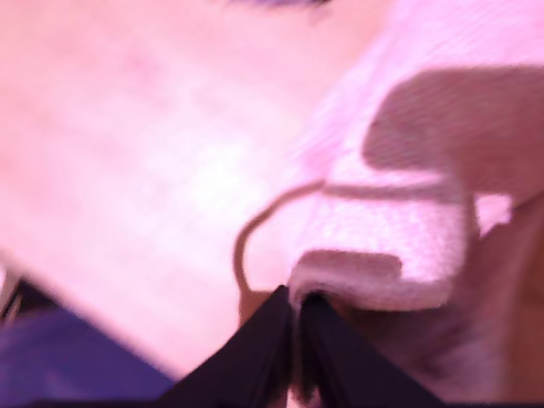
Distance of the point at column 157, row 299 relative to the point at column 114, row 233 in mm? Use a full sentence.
The Euclidean distance from the point at column 114, row 233 to the point at column 157, row 299 measures 32 millimetres.
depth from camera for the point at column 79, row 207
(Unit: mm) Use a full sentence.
The point at column 79, row 207 lies at roughly 208 millimetres from the camera.
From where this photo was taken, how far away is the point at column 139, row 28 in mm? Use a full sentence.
The point at column 139, row 28 lies at roughly 198 millimetres from the camera.
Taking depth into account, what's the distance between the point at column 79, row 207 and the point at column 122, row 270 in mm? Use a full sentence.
Measured in 3D, the distance from the point at column 79, row 207 to the point at column 122, row 270 is 31 millimetres.
